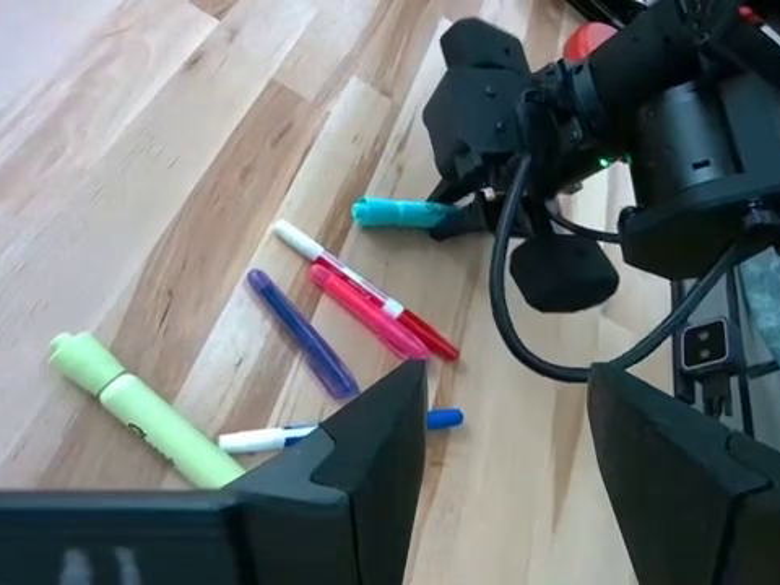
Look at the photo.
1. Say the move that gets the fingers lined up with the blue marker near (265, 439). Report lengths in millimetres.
Left: 110 millimeters and down: 97 millimeters.
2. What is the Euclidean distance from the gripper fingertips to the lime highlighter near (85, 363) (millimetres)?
205 millimeters.
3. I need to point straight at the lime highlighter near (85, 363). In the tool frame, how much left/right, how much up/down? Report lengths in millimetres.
Left: 173 millimeters and down: 46 millimeters.
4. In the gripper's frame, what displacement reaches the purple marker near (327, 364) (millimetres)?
Left: 89 millimeters, down: 78 millimeters and forward: 163 millimeters.
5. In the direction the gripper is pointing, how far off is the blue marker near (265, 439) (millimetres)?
120 millimeters.
